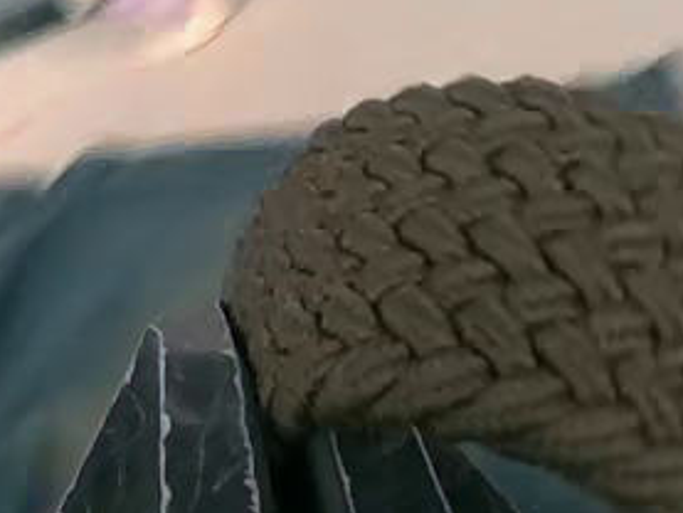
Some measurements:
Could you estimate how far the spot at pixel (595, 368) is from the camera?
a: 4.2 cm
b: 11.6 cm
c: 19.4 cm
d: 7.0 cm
d
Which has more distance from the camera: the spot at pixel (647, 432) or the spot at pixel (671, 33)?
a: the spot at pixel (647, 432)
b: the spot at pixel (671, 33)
b
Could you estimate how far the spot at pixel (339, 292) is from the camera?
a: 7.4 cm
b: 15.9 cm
a
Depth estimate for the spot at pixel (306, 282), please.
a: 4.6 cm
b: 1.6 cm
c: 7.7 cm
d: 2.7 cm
c
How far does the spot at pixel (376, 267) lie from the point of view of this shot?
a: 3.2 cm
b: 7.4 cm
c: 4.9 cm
b
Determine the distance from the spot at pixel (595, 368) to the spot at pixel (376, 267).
1.7 cm
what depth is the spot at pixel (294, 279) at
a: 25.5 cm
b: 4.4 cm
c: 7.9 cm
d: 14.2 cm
c
